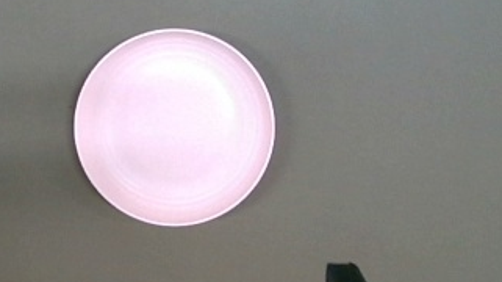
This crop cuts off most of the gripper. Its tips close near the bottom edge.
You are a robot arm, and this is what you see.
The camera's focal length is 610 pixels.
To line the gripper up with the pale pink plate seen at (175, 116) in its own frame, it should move 2 mm right and 52 mm down.
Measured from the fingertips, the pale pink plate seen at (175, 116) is 447 mm away.
